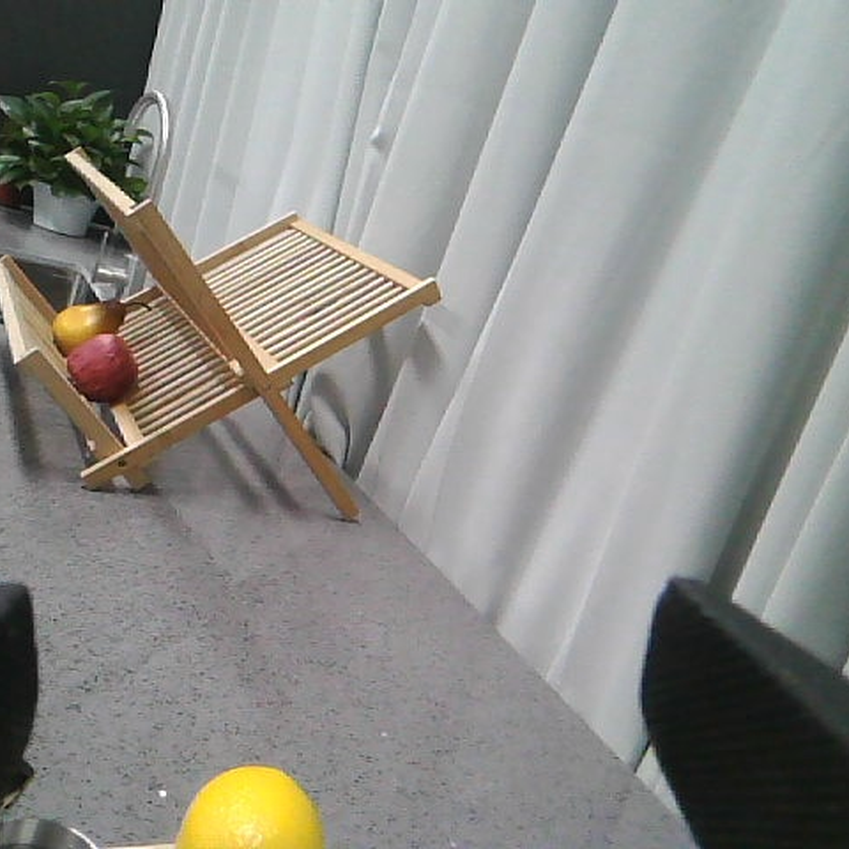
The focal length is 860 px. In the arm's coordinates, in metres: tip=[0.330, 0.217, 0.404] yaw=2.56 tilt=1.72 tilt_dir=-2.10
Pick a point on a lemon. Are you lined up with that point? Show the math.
Lemon: at (248, 809)
Going straight down, the gripper lands: below the picture
Error right in the picture ≈ 0.014 m
Error up in the picture ≈ 0.224 m
Picture right, in the arm's axes = (cos(yaw), sin(yaw)) = (cos(2.56), sin(2.56)) = (-0.836, 0.549)
Picture up, in the arm's axes = (-sin(yaw), cos(yaw)) = (-0.549, -0.836)
Move = error right · picture right + error up · picture up = 0.014 · (-0.836, 0.549) + 0.224 · (-0.549, -0.836) = (-0.135, -0.180) m
Target = tip + move = (0.330, 0.217) + (-0.135, -0.180) = (0.195, 0.037) m
Distance to move = √((-0.135)² + (-0.180)²) = 0.225 m
Lined up (within 0.02 m)? 0.225 ≥ 0.02, so no
